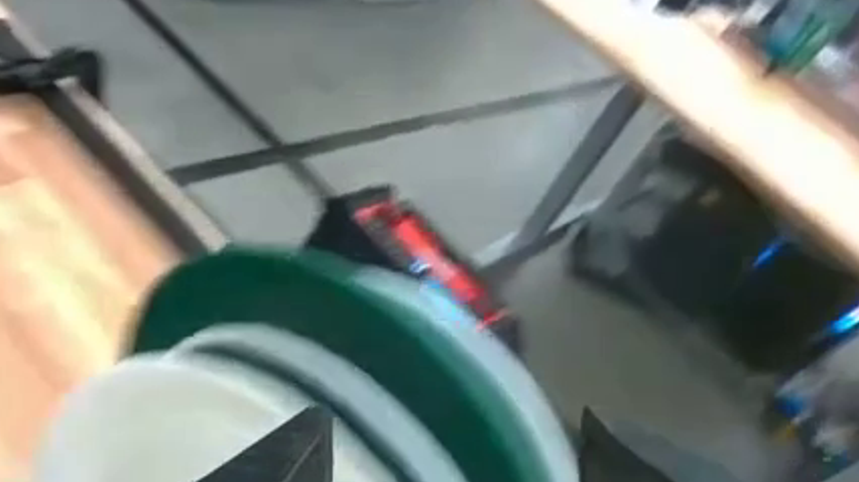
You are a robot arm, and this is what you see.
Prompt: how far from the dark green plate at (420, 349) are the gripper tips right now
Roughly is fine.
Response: about 5 in

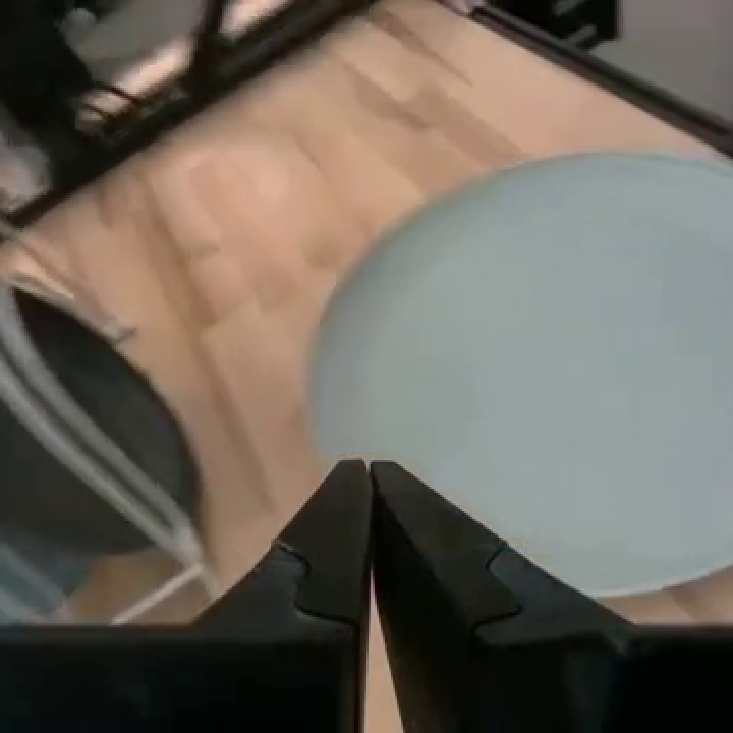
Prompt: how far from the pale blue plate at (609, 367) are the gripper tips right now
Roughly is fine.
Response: about 10 in

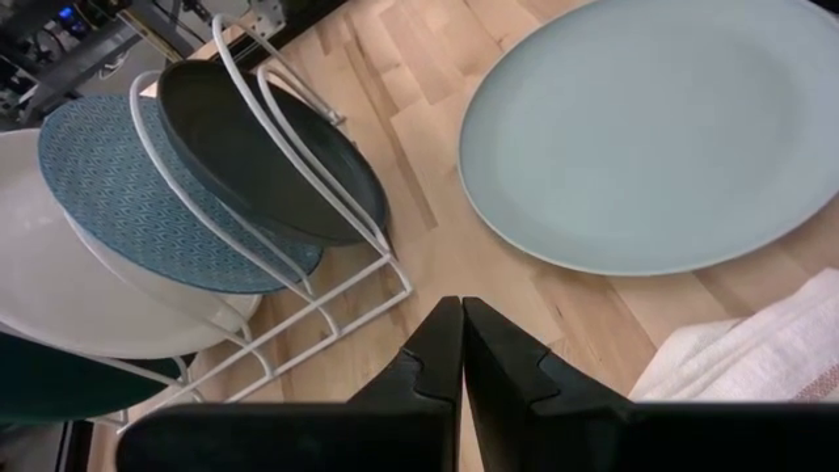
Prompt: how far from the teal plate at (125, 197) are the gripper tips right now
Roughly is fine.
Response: about 11 in

